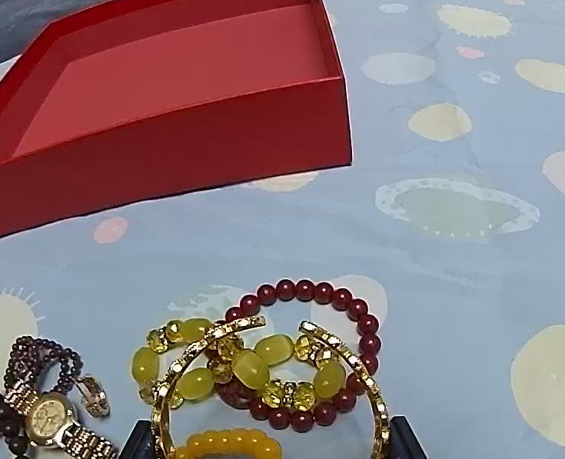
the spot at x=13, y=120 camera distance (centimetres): 31.8
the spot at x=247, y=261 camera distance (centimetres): 20.0
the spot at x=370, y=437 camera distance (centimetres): 14.1
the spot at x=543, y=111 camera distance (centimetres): 24.3
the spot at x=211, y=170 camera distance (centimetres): 22.8
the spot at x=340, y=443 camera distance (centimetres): 14.2
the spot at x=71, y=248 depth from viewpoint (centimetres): 22.9
